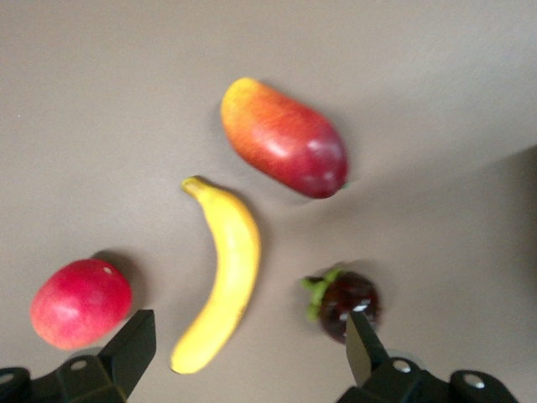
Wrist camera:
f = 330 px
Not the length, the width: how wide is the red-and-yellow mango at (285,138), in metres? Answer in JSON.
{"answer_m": 0.062}
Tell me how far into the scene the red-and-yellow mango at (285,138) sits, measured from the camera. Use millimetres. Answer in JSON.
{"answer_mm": 243}
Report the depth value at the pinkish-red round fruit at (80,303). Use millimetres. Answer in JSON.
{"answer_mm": 270}
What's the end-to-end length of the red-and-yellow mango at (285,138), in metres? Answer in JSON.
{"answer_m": 0.117}
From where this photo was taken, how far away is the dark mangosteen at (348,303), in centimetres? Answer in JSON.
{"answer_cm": 26.6}
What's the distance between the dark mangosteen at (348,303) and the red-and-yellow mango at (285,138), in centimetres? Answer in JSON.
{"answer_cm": 14.2}
